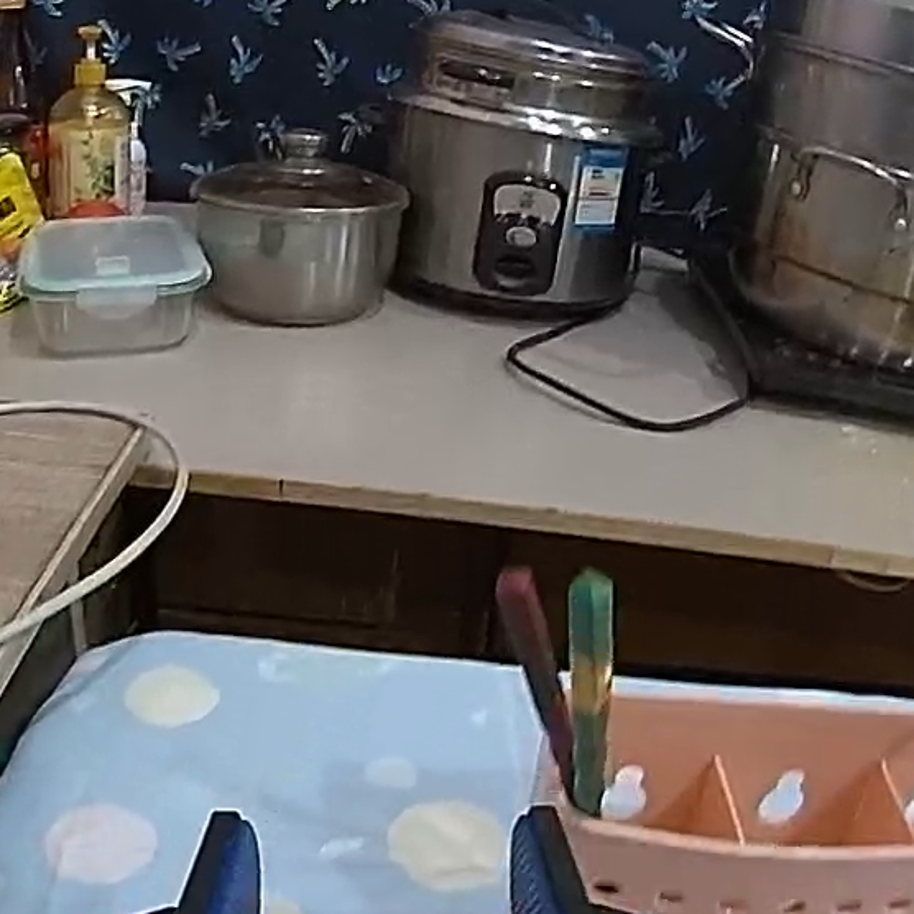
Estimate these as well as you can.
how wide would u say the steel pot @ (300, 229) is
[a] 110 mm
[b] 171 mm
[c] 409 mm
[d] 264 mm

b

How far is the rice cooker from where the picture was taken?
[a] 1241 mm
[b] 787 mm

b

the steel pot @ (300, 229) or the pink perforated utensil holder @ (738, 867) nearer to camera
[a] the pink perforated utensil holder
[b] the steel pot

a

